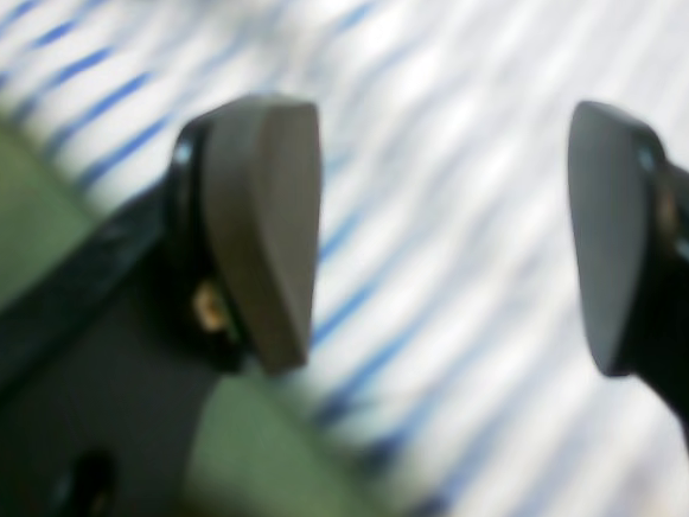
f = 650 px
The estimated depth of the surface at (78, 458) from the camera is 7.3 cm.
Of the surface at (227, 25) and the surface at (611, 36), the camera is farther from the surface at (227, 25).
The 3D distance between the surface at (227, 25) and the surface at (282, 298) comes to 15.2 cm.
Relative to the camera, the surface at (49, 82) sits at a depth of 23.3 cm.
